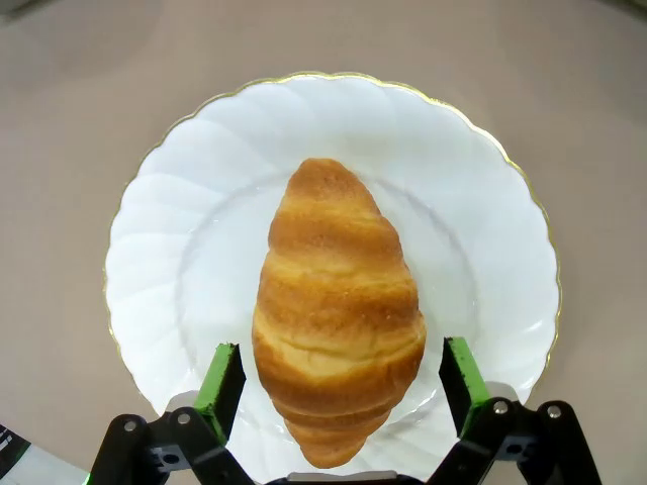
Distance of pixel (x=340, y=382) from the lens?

approximately 0.121 m

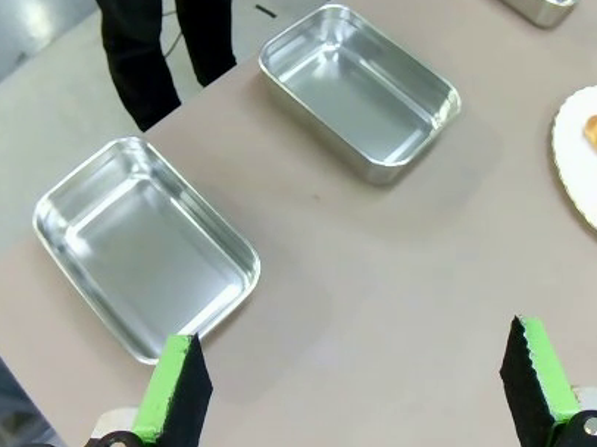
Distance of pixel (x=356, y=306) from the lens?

approximately 0.462 m

